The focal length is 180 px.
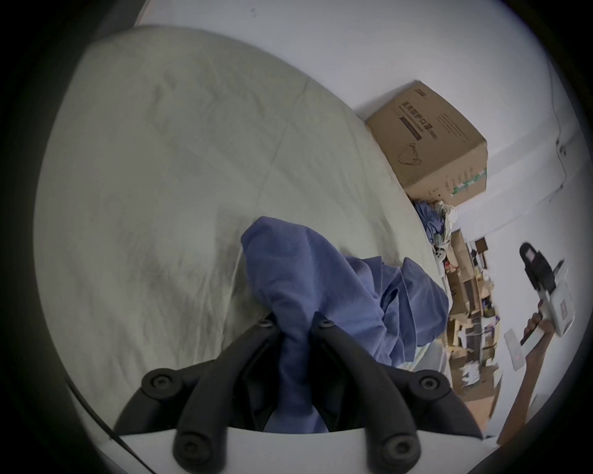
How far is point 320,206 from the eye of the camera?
219 millimetres

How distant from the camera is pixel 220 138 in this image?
159mm

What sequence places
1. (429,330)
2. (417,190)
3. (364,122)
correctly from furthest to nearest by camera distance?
1. (364,122)
2. (417,190)
3. (429,330)

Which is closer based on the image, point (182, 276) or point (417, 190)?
point (182, 276)

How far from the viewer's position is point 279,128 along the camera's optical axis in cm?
23.3

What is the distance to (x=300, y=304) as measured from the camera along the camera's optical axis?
0.097m

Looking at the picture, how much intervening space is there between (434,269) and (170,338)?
80.9 cm

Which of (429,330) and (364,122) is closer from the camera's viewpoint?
(429,330)

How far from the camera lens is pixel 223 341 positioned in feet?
0.322

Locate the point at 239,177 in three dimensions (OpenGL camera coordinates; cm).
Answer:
(-5.5, 5.8, -15.7)

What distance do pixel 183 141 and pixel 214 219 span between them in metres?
0.090

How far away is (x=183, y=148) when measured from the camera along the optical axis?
0.128 metres

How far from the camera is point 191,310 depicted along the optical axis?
0.310ft

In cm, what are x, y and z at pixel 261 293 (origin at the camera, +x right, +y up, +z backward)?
(-2.4, -3.8, -11.3)

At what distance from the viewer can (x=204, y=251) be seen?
0.377 feet

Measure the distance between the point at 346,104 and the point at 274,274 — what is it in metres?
1.111

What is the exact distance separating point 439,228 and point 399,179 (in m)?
0.316

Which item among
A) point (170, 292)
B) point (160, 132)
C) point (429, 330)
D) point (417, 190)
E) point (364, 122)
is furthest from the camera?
point (364, 122)

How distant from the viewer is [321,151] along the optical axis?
0.285 m

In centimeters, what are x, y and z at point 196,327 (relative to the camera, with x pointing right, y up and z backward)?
(-6.5, -5.8, -9.2)

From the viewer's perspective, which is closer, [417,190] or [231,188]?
[231,188]

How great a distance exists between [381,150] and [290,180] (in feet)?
2.667

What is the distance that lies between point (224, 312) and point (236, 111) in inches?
9.47
